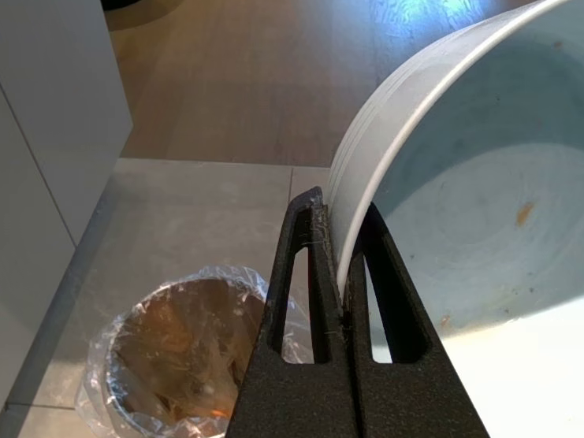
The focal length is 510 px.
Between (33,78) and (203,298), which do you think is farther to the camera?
(33,78)

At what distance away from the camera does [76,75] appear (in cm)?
84.5

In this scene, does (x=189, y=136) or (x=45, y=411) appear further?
(x=189, y=136)

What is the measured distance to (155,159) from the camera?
1.186m

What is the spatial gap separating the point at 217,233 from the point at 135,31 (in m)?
0.888

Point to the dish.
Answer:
(570, 217)

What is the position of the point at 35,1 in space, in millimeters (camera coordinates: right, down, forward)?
(-356, -300, 711)

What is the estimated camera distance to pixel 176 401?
0.634 m

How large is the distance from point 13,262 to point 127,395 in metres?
0.303

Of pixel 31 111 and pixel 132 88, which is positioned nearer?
pixel 31 111

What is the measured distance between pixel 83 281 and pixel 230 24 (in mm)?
1016

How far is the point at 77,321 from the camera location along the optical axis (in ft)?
2.917

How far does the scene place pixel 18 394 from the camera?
80.2cm

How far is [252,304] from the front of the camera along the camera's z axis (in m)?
0.589

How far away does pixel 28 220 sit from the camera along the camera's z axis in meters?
0.729

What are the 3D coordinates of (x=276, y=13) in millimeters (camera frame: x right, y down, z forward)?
(-53, -666, 1685)

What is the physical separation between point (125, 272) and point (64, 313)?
12.7 cm

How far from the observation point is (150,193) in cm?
110.7
